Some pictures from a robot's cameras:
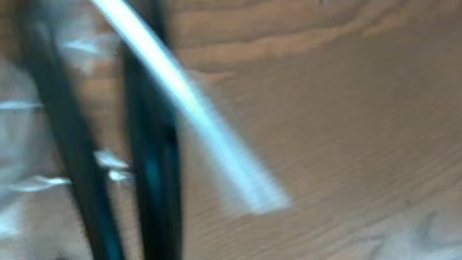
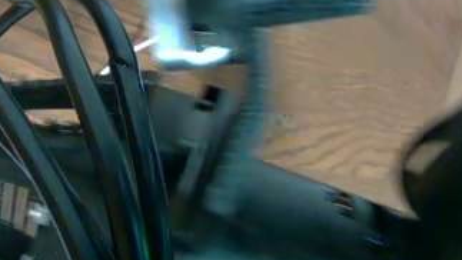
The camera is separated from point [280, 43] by forty-seven centimetres.
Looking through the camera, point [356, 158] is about sixty-six centimetres away.
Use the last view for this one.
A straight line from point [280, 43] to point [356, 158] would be twenty-six centimetres long.
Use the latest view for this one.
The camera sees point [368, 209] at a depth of fifteen centimetres.
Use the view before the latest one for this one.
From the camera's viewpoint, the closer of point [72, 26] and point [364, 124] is point [72, 26].
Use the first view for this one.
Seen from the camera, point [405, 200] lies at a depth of forty-six centimetres.
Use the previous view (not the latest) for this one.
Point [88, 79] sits twenty-nine centimetres from the camera.
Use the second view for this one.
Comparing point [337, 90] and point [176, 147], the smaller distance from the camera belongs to point [176, 147].
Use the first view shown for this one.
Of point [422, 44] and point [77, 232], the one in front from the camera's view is point [77, 232].
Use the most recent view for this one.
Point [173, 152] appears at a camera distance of thirteen centimetres.
